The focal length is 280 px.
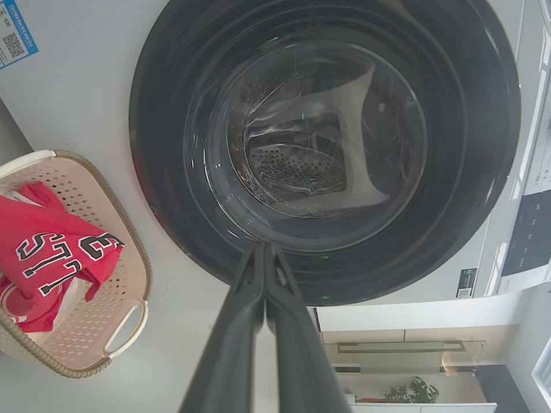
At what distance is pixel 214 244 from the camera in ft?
1.40

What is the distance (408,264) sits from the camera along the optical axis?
40.6 cm

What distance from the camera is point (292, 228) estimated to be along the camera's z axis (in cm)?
46.0

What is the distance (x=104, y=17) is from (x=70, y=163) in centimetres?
19.8

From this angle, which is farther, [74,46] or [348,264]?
[348,264]

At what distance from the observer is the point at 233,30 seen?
305 mm

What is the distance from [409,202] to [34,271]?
1.524 ft

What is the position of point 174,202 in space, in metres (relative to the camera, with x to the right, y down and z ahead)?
(-0.143, -0.005, 0.395)

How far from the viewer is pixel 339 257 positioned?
1.425ft

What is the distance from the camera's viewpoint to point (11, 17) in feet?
0.98

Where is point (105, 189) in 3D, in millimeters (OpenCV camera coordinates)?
(-259, -25, 414)

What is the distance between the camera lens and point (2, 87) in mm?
344

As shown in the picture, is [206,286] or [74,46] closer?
[74,46]

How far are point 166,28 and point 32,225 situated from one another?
0.28 meters

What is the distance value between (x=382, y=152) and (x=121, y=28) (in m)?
0.36

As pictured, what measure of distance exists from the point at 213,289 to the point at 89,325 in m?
0.20

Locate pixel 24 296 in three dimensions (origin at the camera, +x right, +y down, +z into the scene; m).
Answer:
(-0.269, 0.097, 0.282)

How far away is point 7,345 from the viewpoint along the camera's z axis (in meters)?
0.27

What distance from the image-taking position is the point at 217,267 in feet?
1.44

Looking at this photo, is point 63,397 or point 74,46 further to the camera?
point 63,397

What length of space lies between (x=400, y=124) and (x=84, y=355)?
20.20 inches
